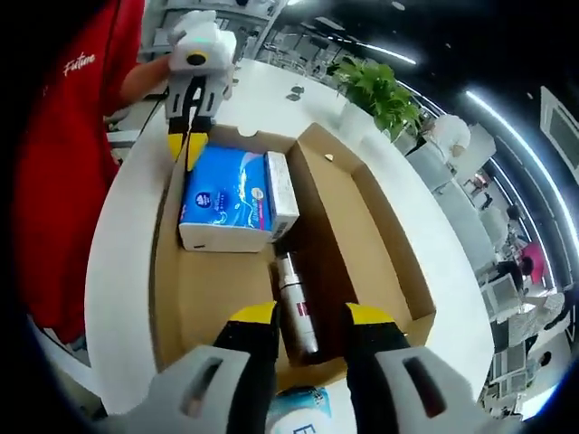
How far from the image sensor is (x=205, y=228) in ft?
0.535

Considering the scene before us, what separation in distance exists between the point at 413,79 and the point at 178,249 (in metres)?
5.496

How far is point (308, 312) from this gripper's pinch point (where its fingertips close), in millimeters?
67

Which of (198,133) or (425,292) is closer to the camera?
(198,133)

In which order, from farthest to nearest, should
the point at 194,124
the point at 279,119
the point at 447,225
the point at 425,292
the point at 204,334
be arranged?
1. the point at 447,225
2. the point at 279,119
3. the point at 425,292
4. the point at 194,124
5. the point at 204,334

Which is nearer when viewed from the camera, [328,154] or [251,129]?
[328,154]

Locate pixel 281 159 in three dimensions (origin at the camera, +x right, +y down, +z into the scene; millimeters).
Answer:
(-33, -87, 260)

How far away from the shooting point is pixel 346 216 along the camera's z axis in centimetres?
23.2

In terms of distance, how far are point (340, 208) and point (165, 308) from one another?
0.699ft

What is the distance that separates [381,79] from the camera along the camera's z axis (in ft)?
1.584

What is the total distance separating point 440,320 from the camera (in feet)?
1.058

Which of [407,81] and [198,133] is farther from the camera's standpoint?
[407,81]

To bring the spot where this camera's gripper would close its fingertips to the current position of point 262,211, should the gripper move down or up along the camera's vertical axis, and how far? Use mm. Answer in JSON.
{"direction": "up", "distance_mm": 66}

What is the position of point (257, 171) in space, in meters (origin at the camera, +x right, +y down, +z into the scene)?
(-0.061, -0.064, 0.234)

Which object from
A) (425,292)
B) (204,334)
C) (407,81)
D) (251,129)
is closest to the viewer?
(204,334)

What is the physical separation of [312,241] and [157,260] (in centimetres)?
15.0

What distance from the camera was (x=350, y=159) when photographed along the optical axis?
0.333m

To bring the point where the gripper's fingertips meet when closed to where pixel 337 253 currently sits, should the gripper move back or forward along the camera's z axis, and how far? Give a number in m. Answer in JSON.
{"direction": "forward", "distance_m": 0.045}

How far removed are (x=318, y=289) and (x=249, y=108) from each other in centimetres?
51.1

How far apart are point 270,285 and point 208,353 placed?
16.1 cm

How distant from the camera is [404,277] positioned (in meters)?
0.252

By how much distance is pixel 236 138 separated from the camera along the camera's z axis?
23.1cm

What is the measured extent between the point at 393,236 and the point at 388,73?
22.91 inches

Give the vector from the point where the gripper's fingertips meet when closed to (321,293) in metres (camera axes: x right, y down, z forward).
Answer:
(0.005, 0.017, 0.053)

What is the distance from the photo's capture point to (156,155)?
237 millimetres

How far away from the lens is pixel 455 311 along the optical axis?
0.375 m

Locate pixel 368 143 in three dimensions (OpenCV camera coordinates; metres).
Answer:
(0.288, -0.352, 0.781)
